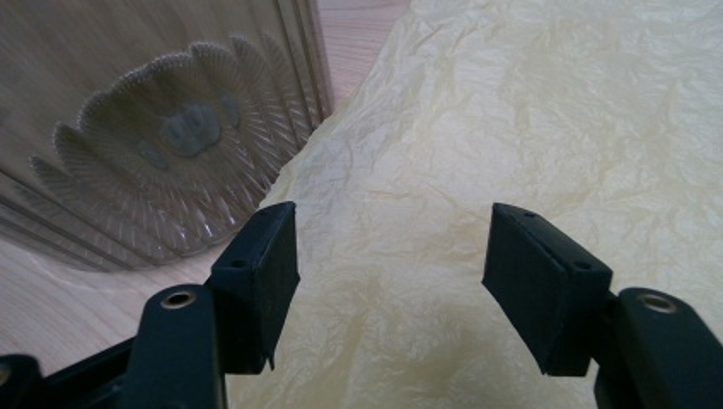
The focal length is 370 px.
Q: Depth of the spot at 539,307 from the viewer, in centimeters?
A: 7.5 centimeters
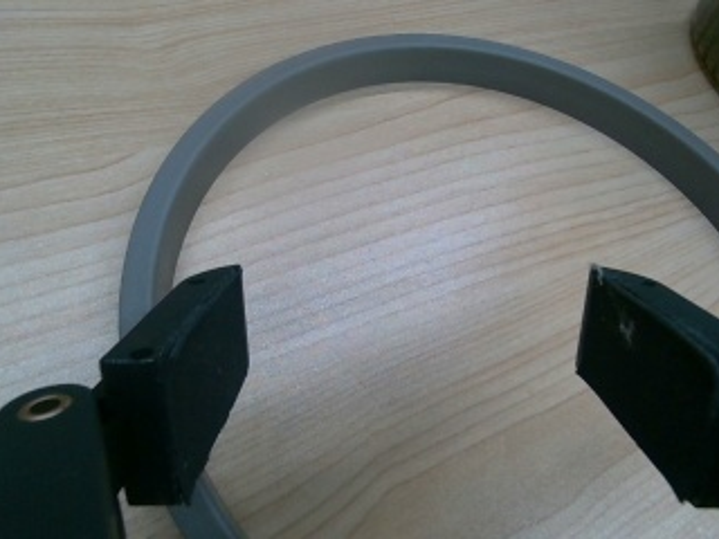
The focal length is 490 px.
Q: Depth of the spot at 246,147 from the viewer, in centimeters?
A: 16.1 centimeters
